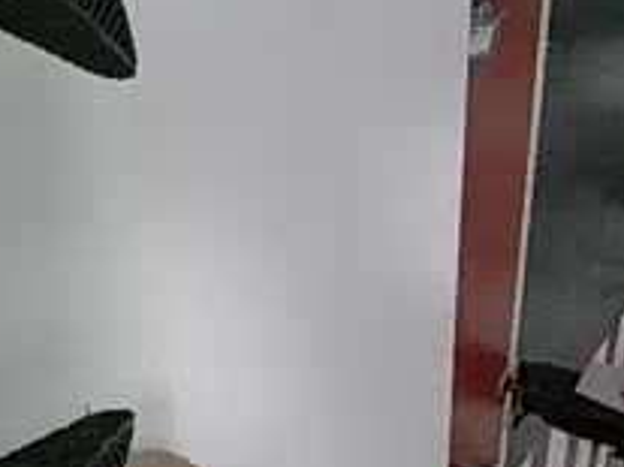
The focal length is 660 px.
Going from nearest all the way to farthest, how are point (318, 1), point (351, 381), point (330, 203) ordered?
point (318, 1)
point (330, 203)
point (351, 381)

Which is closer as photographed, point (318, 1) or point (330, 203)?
point (318, 1)

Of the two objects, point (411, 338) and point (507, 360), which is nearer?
point (411, 338)

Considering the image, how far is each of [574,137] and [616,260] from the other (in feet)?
5.950

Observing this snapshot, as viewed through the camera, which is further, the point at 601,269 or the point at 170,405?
the point at 601,269

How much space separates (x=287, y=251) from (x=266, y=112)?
0.321 feet

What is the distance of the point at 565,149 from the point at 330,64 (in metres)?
3.356

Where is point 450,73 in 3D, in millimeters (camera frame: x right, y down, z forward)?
(125, -143, 575)

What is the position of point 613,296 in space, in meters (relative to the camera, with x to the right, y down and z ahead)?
(2.435, 0.511, 4.998)

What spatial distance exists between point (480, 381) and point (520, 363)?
0.419 m

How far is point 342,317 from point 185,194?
0.643 feet

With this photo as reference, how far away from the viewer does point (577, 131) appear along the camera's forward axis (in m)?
3.595

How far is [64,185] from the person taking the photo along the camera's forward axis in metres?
0.319

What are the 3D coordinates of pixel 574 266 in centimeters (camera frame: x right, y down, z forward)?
(170.0, 21.4, 404.7)

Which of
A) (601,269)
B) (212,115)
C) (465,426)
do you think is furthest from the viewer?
(601,269)

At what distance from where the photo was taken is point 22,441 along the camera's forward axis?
0.330m

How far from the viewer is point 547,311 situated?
12.469 ft

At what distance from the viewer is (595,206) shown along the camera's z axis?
13.575ft

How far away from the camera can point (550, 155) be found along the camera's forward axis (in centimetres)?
334.2

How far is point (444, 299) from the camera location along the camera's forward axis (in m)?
0.660

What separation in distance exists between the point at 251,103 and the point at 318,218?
107 millimetres

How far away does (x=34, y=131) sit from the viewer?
303mm

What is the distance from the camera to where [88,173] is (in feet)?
1.075
